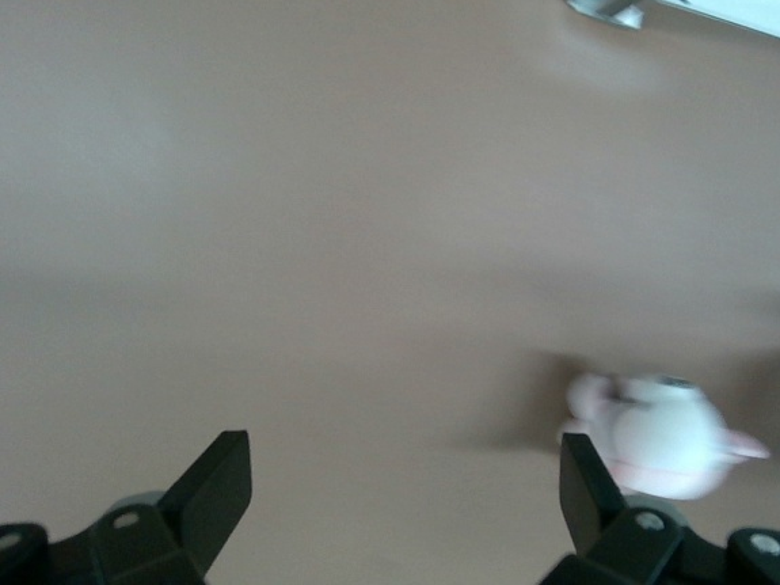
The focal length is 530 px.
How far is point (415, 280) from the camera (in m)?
0.559
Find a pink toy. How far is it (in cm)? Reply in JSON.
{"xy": [665, 443], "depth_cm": 47.0}
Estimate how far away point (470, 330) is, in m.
0.578
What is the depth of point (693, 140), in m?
0.612
